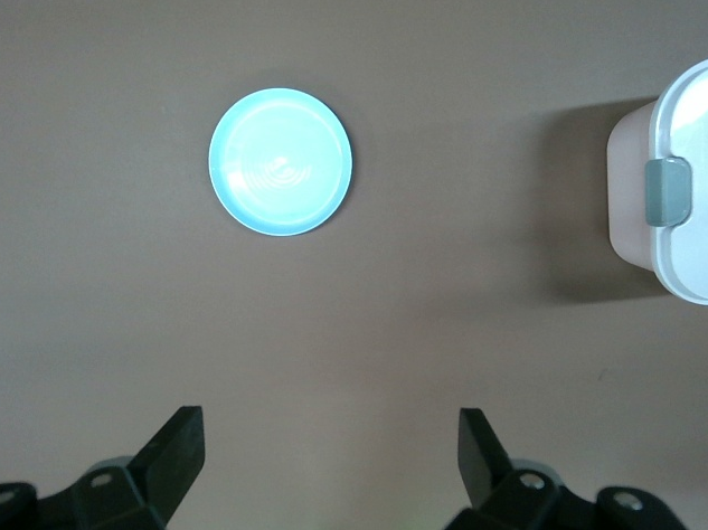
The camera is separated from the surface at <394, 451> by 627 millimetres.
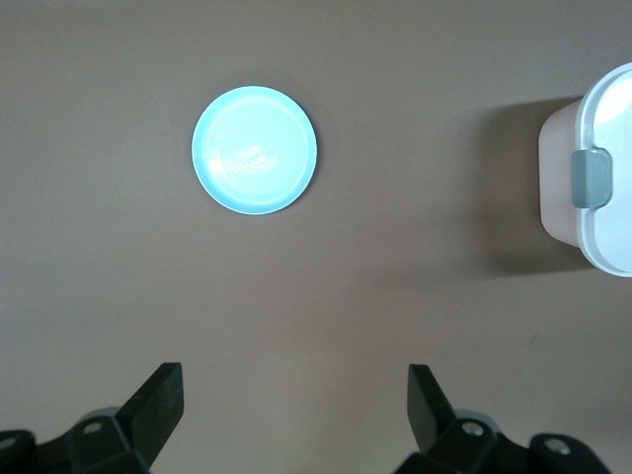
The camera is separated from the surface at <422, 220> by 587 millimetres.
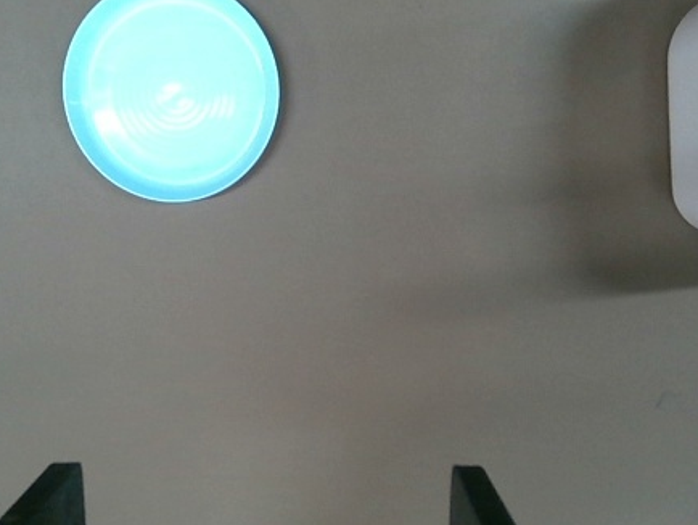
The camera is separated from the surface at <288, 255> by 564 millimetres.
